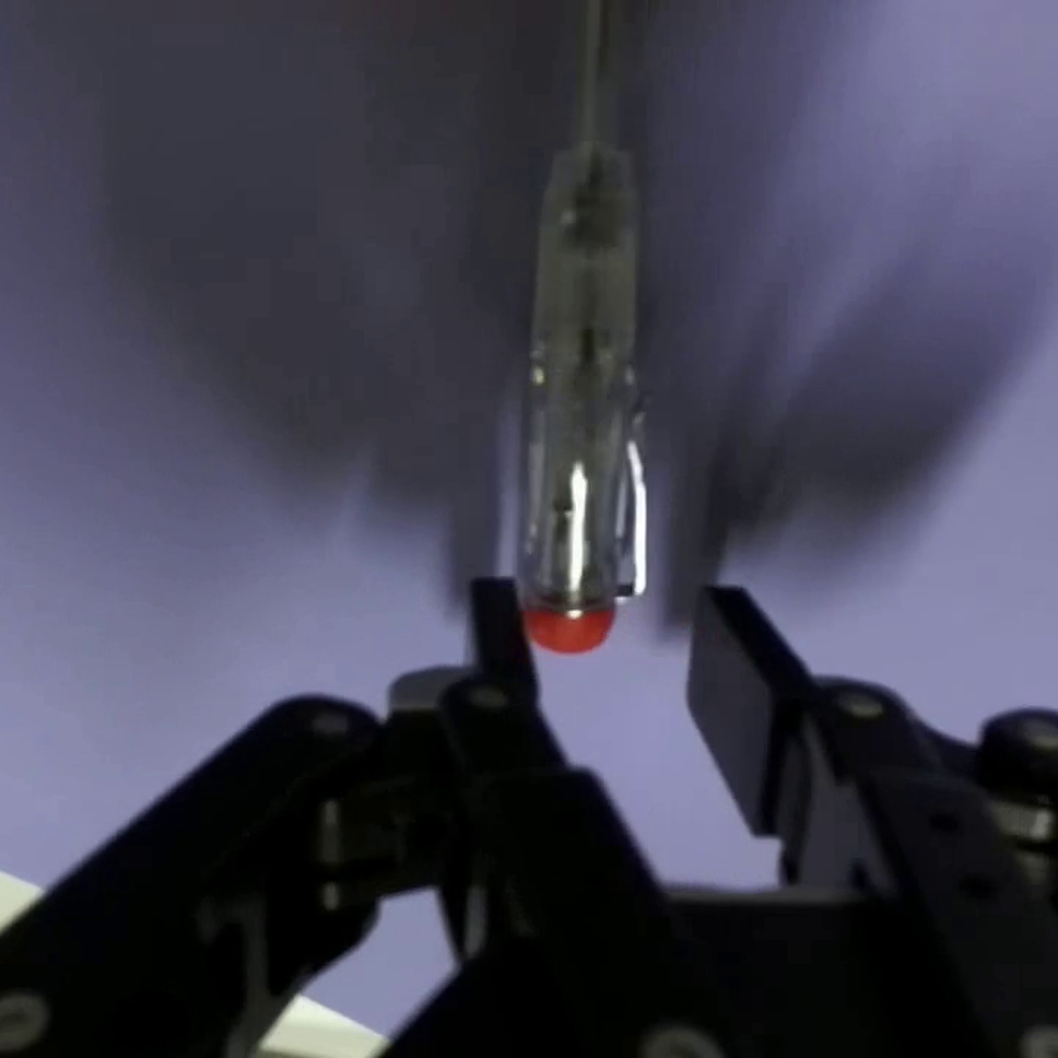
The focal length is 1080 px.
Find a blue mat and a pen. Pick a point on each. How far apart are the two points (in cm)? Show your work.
Blue mat: pixel (160, 617), depth: about 19.2 cm
Pen: pixel (582, 368), depth: about 16.1 cm
Offset in the image plane: about 8.1 cm
Depth offset = 19.2 - 16.1 = 3.1 cm
Distance = sqrt(offset in the image plane^2 + depth offset^2) = sqrt(8.1^2 + 3.1^2) = 8.7 cm
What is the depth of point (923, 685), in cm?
18.8
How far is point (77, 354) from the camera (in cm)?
17.1
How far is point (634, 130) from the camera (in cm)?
15.3
